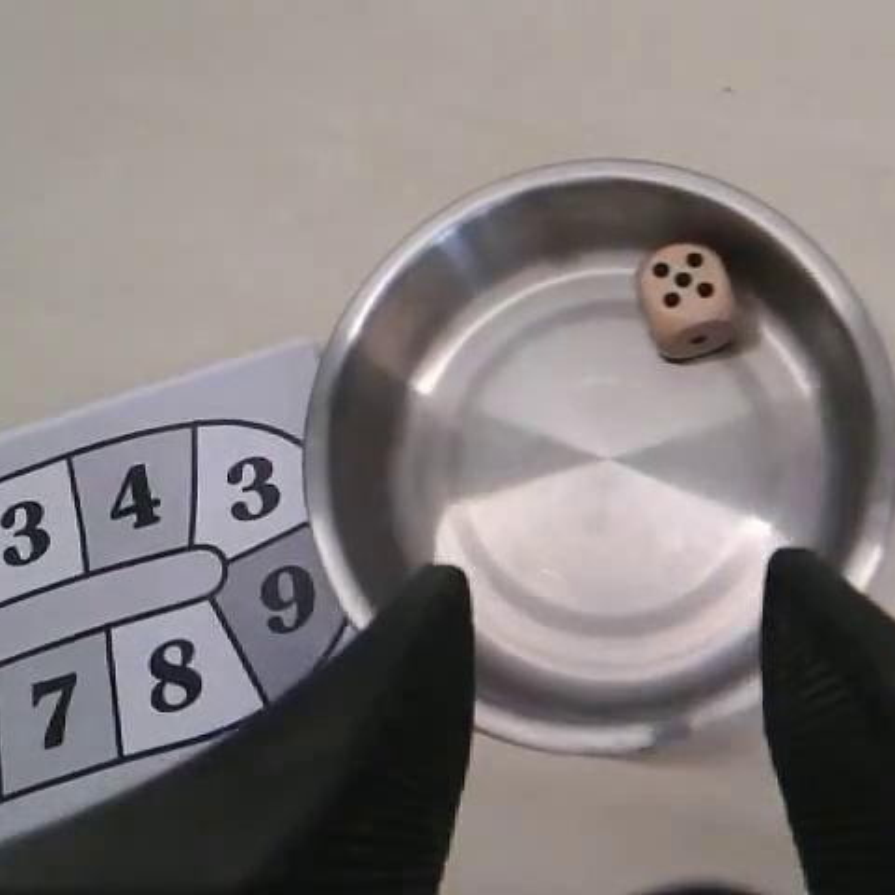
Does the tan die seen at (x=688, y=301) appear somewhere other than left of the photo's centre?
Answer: yes
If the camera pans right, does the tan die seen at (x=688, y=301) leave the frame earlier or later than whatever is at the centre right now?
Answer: later
